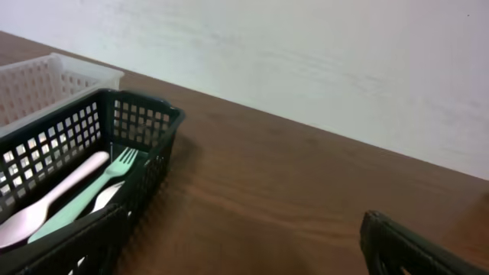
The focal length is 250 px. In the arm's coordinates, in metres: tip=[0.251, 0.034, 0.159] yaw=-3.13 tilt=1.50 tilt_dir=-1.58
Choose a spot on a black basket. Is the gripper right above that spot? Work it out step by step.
Black basket: at (145, 121)
Going straight down, the gripper lands: below the picture
Error right in the picture ~ -0.121 m
Error up in the picture ~ 0.248 m
Picture right, in the arm's axes = (cos(yaw), sin(yaw)) = (cos(-3.13), sin(-3.13)) = (-1.000, -0.012)
Picture up, in the arm's axes = (-sin(yaw), cos(yaw)) = (0.012, -1.000)
Move = error right * picture right + error up * picture up = -0.121 * (-1.000, -0.012) + 0.248 * (0.012, -1.000) = (0.124, -0.247) m
New position = tip + move = (0.251, 0.034) + (0.124, -0.247) = (0.375, -0.213) m
Distance to move = sqrt(0.124**2 + (-0.247)**2) = 0.276 m
Lined up (within 0.02 m)? 0.276 >= 0.02, so no
